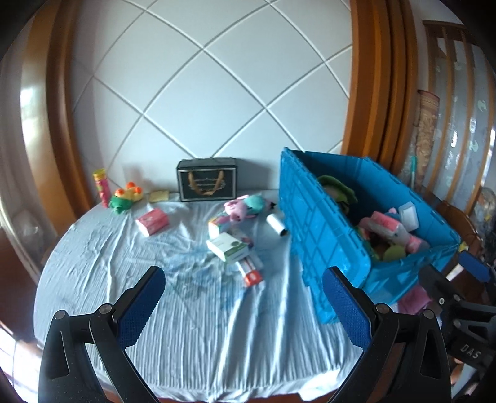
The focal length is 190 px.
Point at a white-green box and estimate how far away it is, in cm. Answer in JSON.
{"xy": [228, 246], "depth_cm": 58.1}
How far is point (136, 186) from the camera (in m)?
0.926
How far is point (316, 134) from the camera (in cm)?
89.2
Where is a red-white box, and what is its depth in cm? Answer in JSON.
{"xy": [251, 273], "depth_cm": 53.9}
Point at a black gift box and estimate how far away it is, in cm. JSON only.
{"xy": [206, 183], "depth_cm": 84.0}
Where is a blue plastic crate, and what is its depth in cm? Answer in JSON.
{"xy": [313, 229], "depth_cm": 40.0}
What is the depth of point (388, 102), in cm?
67.8
